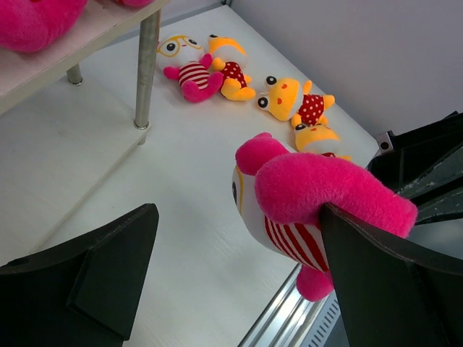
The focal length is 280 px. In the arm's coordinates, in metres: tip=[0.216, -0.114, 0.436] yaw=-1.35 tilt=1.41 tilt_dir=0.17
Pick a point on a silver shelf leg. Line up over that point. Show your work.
Silver shelf leg: pixel (150, 25)
Where the gripper would land: (168, 299)
Error right in the picture ≈ -0.088 m
Error up in the picture ≈ 0.291 m
Picture right, in the arm's axes = (cos(yaw), sin(yaw)) = (cos(-1.35), sin(-1.35)) = (0.219, -0.976)
Picture up, in the arm's axes = (-sin(yaw), cos(yaw)) = (0.976, 0.219)
Move = error right * picture right + error up * picture up = -0.088 * (0.219, -0.976) + 0.291 * (0.976, 0.219) = (0.265, 0.150) m
Goal = tip + move = (0.216, -0.114) + (0.265, 0.150) = (0.481, 0.036) m
Length of the move = sqrt(0.265^2 + 0.150^2) = 0.305 m
Lined up already (within 0.02 m)? 0.305 >= 0.02, so no
